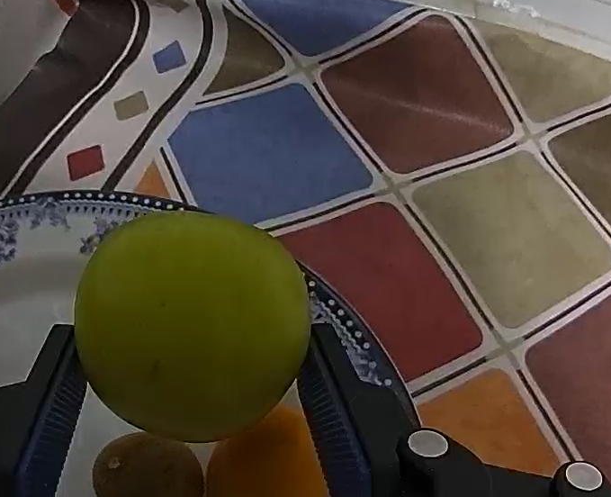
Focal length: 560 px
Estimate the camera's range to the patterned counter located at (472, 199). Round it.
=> Roughly 22 centimetres from the viewpoint.
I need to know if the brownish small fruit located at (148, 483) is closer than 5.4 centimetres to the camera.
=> No
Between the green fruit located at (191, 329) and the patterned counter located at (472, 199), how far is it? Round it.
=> It's about 15 centimetres.
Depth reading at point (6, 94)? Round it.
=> Point (6, 94) sits about 23 centimetres away.
